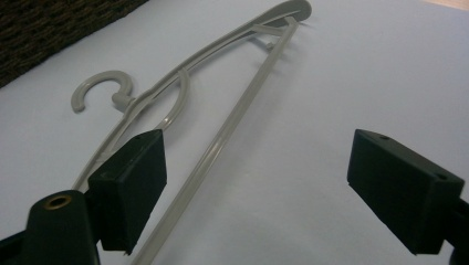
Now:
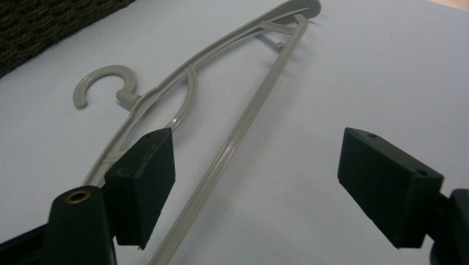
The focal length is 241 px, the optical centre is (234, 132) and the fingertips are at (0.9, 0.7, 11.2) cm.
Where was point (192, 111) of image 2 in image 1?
[183, 111]
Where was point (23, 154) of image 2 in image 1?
[22, 156]
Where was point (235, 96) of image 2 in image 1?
[226, 96]
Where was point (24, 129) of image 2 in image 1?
[24, 133]
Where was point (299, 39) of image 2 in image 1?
[288, 39]
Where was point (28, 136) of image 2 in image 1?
[27, 139]
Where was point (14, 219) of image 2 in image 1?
[10, 218]
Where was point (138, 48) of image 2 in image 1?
[135, 54]
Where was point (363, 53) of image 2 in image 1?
[355, 52]
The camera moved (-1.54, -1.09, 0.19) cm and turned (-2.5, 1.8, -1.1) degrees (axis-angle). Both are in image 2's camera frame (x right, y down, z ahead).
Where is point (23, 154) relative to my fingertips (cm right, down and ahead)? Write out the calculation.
Same point in image 1: (22, 156)
Lens distortion: small, but the parallax is too slight for a reliable depth
Depth by eye: about 21.3 cm
Right of the camera: about -18.8 cm
Down from the camera: about 2.0 cm
Offset = (right, down, depth) - fingertips = (-18.8, 2.0, 21.3) - (0.9, 0.7, 11.2) = (-19.7, 1.3, 10.1) cm
If I closed now, would that point be between the fingertips? no
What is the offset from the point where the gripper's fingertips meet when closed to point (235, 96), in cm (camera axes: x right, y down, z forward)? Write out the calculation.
Same point in image 1: (226, 96)
Lens distortion: small
Corrected for the turn = (226, 96) rotated by (2.5, -1.8, 1.1) degrees = (219, 85)
Disparity in x = 219 - 235 = -16 px
Pixels from centre = 219 - 234 = -15 px
Depth = (focal length * move right - pixels from centre * move ahead) / disparity = (241 * (-1.54) - (-15) * 0.19) / (-16) = (-371.14 - (-2.85)) / (-16) = -368.29 / (-16) = 23.0 cm
Right of the camera = (x - centre x) * depth / focal length = (235 - 234) * 23.0 / 241 = 0.1 cm
Down from the camera = (y - centre y) * depth / focal length = (96 - 132) * 23.0 / 241 = -3.4 cm
Offset = (right, down, depth) - fingertips = (0.1, -3.4, 23.0) - (0.9, 0.7, 11.2) = (-0.8, -4.1, 11.8) cm
If I closed now, would that point be between the fingertips? no
